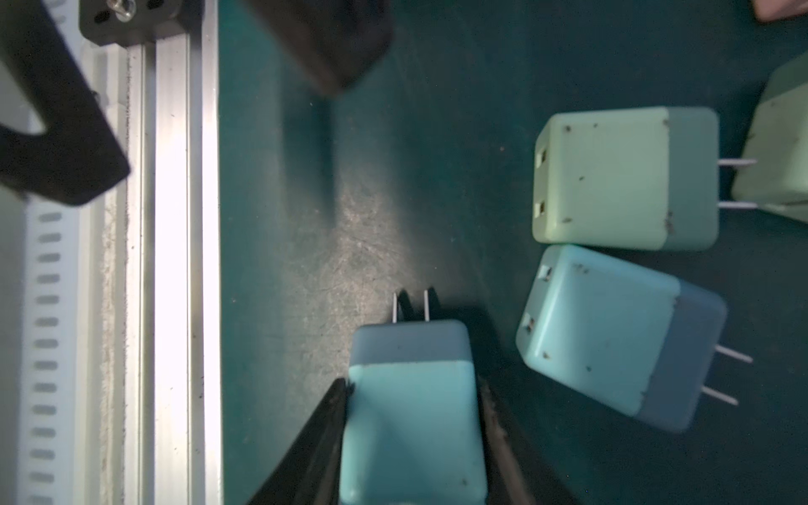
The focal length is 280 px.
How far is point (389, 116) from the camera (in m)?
0.13
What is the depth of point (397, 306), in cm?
12.2
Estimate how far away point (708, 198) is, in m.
0.08
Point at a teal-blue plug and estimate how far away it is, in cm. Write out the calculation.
Location: (618, 332)
Edge pixels: (613, 408), (659, 272)
Size in the image = sqrt((659 - 613)^2 + (408 - 272)^2) = 144 px
Real size: about 4.0 cm
Distance = focal length * real size / size in the image = 280 * 4.0 / 144 = 7.8 cm
